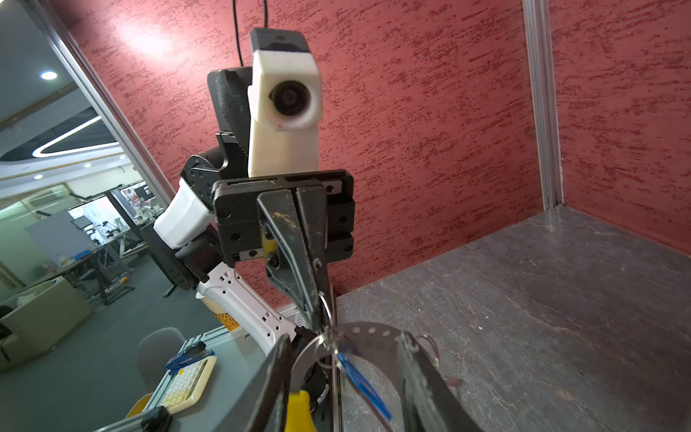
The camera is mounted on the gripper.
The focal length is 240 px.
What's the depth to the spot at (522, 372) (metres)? 0.407 metres
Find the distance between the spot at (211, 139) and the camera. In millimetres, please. 639 millimetres
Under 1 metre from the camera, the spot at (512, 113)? yes
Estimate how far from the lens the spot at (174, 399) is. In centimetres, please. 63.6 centimetres
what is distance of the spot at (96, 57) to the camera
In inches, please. 22.2 inches
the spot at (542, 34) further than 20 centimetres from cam yes
